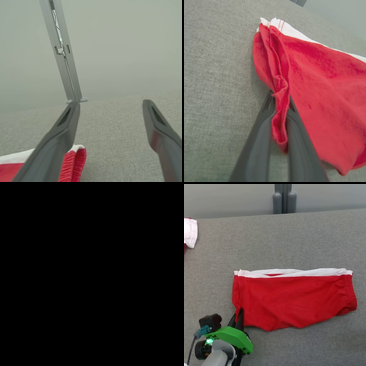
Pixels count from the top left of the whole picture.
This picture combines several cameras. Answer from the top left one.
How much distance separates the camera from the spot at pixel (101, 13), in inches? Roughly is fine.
About 25 inches.
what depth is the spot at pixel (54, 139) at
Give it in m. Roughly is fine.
About 0.08 meters.
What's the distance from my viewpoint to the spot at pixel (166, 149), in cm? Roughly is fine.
About 7 centimeters.
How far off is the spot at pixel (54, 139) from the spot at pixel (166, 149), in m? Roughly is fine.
About 0.05 meters.
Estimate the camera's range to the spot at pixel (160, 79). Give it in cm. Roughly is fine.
About 71 centimeters.
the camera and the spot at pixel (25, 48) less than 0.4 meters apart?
Nope.
